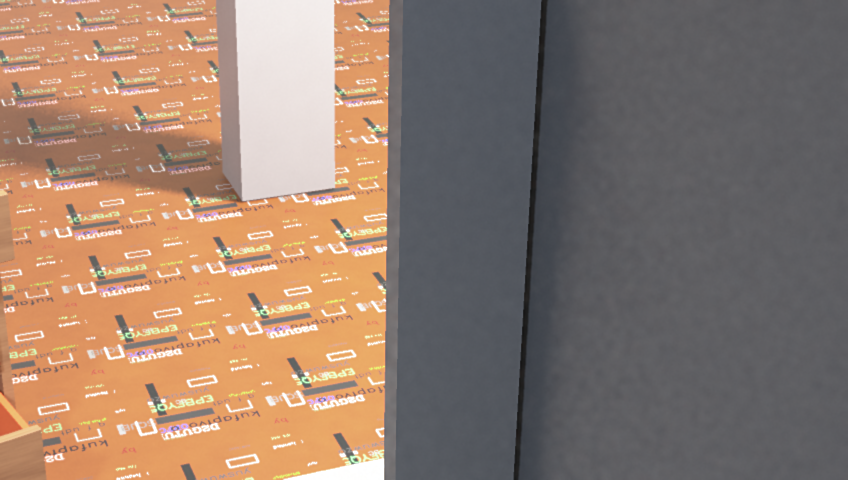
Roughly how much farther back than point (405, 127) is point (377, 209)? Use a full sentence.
Compared with point (405, 127), point (377, 209) is farther from the lens by 247.3 cm.
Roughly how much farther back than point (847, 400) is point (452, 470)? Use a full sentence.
Compared with point (847, 400), point (452, 470) is farther from the lens by 20.2 cm.
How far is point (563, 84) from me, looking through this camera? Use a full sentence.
Seen from the camera, point (563, 84) lies at a depth of 26.2 cm.
